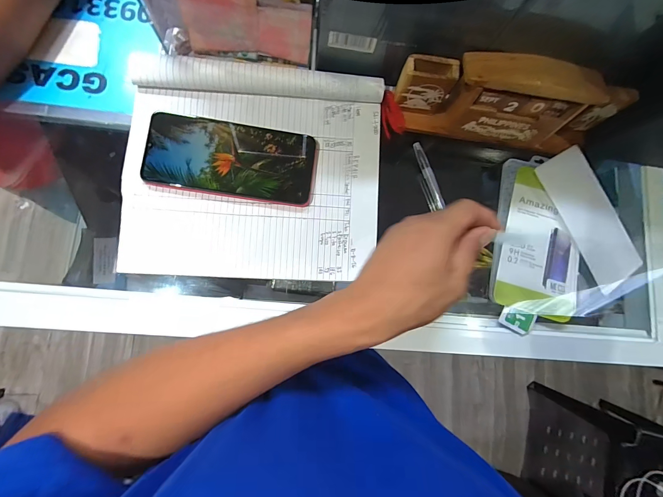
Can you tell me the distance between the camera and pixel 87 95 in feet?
1.02

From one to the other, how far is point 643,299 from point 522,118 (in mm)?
264

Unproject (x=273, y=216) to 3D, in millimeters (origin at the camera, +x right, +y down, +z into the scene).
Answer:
(-59, -32, 309)

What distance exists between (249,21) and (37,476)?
35.6 cm

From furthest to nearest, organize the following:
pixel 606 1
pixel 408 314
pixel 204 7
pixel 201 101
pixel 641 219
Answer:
pixel 606 1 > pixel 641 219 > pixel 201 101 > pixel 204 7 > pixel 408 314

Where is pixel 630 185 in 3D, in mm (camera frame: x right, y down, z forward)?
(384, -81, 390)

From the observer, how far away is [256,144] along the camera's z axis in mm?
305

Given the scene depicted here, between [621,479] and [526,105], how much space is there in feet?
4.68

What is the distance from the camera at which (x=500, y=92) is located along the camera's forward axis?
0.958 ft

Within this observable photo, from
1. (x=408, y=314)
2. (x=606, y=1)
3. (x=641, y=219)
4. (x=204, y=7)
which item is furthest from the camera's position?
(x=606, y=1)

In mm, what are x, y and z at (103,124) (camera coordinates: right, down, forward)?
(-234, -128, 315)

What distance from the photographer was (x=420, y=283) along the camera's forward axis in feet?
0.73

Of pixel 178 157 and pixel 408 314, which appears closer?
pixel 408 314

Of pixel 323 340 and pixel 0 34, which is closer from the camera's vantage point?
pixel 323 340

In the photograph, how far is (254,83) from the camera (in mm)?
305

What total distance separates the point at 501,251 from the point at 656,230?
0.21 meters

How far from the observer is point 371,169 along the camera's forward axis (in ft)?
1.05

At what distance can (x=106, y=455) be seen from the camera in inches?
7.73

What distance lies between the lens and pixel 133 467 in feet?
0.68

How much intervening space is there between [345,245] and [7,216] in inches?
62.46

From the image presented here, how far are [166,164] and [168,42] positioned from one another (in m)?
0.13

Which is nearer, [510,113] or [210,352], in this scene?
[210,352]

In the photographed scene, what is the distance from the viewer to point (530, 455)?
4.544 feet
